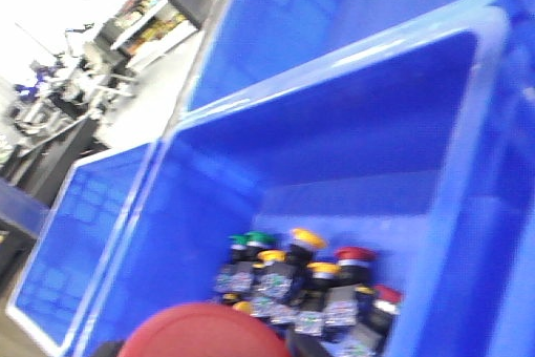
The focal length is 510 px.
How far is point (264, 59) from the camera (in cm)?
69.1
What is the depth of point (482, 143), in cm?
26.2
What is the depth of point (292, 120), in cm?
47.1
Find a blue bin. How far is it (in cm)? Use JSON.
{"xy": [58, 282], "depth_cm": 103.6}
